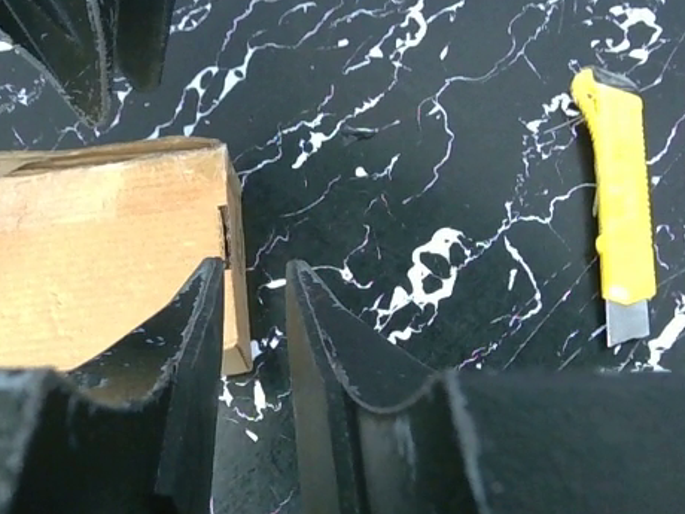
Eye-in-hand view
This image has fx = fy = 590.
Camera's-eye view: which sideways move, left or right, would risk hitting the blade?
Right
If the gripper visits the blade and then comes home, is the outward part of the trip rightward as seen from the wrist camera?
Yes
